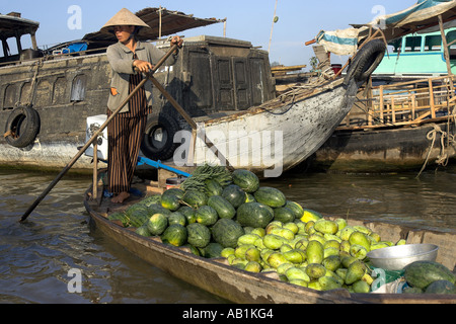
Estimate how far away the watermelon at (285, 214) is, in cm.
471.9
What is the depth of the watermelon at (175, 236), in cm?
428.9
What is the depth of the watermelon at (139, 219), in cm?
483.2
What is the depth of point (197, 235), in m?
4.332
